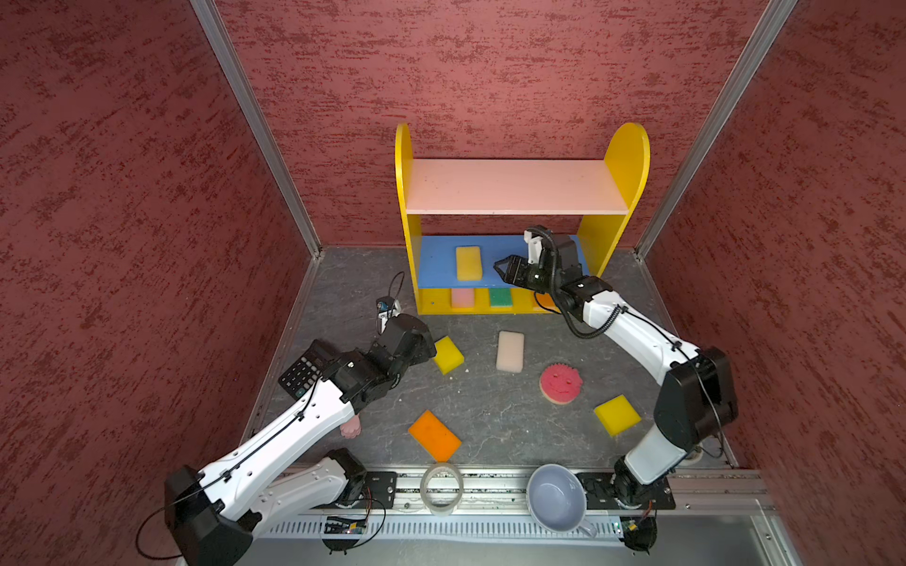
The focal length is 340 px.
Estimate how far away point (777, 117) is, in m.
0.748
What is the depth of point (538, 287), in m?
0.739
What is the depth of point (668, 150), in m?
0.987
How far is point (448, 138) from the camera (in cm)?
94.4
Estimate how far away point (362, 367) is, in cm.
52.1
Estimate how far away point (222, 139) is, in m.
0.799
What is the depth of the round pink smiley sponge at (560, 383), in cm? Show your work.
Edge pixels: (551, 401), (569, 365)
Actual size ≈ 10.5 cm
Size in pixels = √((569 - 551)² + (401 - 365)²) = 40 px
Depth = focal length × actual size / size in pixels = 340 × 10.5 / 40 = 89.2 cm
